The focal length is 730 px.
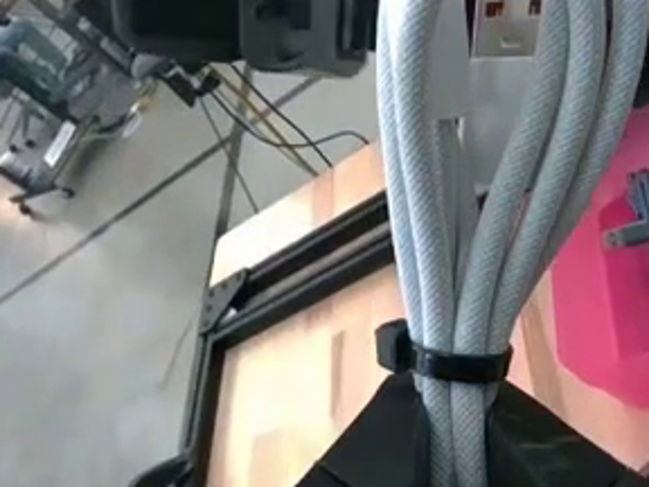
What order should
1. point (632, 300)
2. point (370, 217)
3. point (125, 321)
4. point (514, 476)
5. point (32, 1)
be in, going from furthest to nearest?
point (32, 1) → point (125, 321) → point (370, 217) → point (632, 300) → point (514, 476)

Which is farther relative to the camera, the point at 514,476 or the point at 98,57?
the point at 98,57

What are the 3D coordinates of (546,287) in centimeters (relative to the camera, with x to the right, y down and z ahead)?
(15.6, 3.1, 49.9)

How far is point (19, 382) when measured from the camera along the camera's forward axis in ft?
10.744

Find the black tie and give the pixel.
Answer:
[433, 355]

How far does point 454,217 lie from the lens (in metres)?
0.095

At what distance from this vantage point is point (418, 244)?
0.304 ft

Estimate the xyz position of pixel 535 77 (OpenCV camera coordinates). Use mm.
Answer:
(27, -21, 91)

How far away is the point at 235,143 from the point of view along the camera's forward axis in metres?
3.212

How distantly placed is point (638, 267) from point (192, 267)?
2482 mm

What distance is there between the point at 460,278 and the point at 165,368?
255.4cm

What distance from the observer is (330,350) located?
623 millimetres

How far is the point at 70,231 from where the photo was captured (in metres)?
3.917

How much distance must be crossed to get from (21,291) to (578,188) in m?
4.137

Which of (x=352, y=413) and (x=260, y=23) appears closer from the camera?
(x=260, y=23)

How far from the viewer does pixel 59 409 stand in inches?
113.73

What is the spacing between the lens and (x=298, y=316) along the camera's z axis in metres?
0.678
